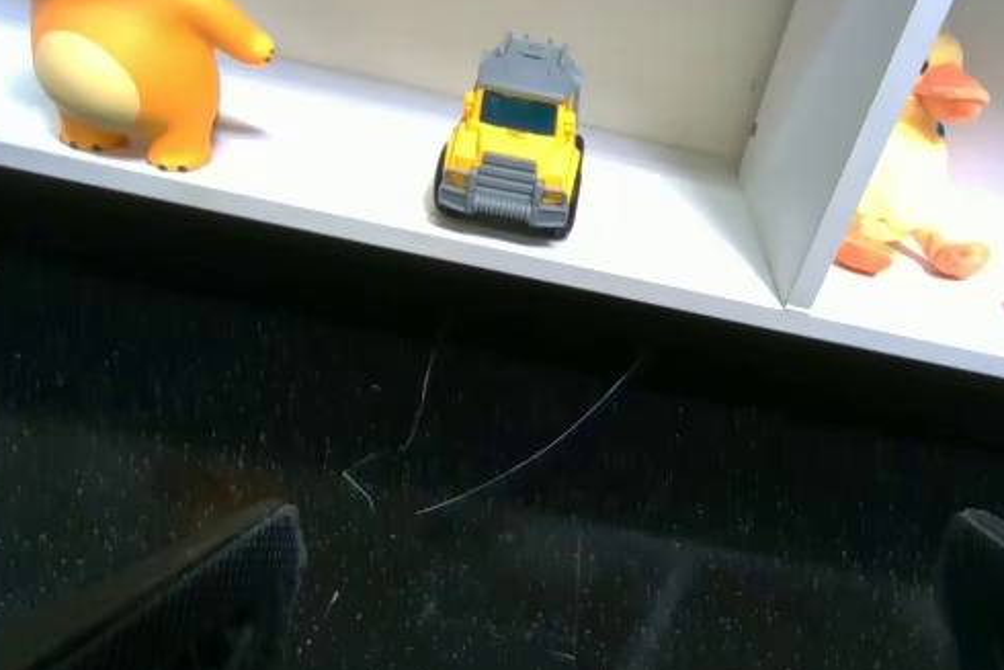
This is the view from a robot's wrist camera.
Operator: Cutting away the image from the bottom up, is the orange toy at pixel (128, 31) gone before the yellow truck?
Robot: no
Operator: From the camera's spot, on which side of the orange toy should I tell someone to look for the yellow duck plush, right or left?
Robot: right
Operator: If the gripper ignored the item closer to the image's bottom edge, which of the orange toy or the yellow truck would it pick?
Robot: the orange toy
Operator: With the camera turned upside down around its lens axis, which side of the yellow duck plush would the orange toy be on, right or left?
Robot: right
